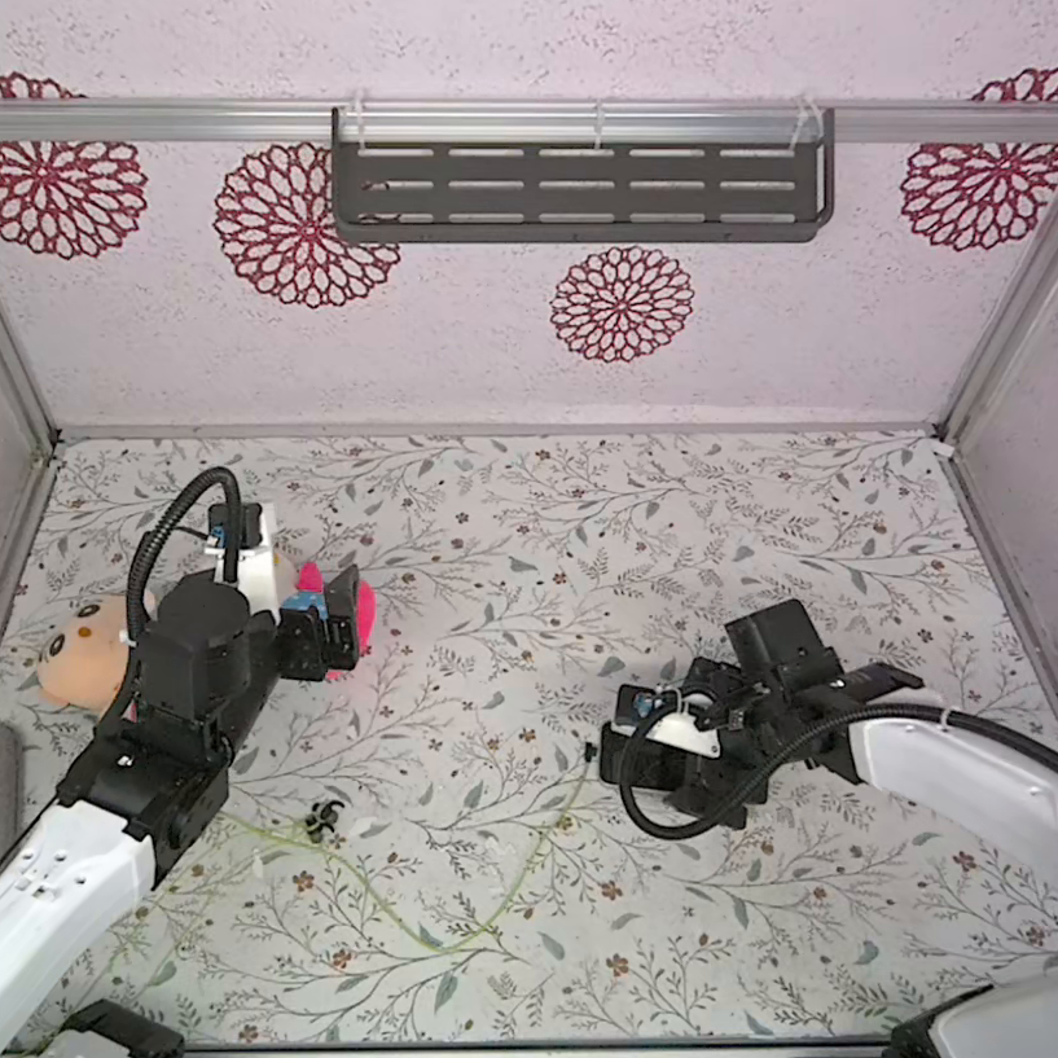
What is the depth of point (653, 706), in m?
0.795
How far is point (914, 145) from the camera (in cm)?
99.0
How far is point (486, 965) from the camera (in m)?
0.831
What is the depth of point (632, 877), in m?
0.879
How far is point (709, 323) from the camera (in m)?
1.167
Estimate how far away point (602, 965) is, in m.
0.831
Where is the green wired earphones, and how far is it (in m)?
(323, 824), 0.899 m
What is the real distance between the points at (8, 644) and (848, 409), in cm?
106.8
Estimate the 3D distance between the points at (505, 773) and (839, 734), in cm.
37.8
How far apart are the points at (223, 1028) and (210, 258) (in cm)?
77.8
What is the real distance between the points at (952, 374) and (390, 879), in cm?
91.6
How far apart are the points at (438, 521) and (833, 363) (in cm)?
54.0
